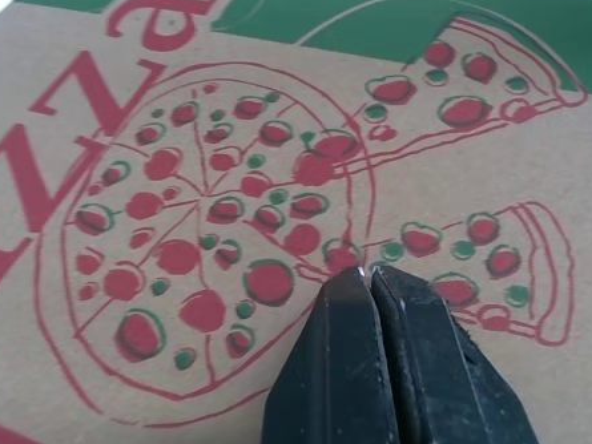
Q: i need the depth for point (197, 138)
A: 13.7 cm
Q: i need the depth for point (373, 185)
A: 12.0 cm
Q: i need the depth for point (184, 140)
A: 13.7 cm
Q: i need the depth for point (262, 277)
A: 10.9 cm
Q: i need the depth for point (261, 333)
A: 10.2 cm
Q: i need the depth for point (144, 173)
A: 13.2 cm
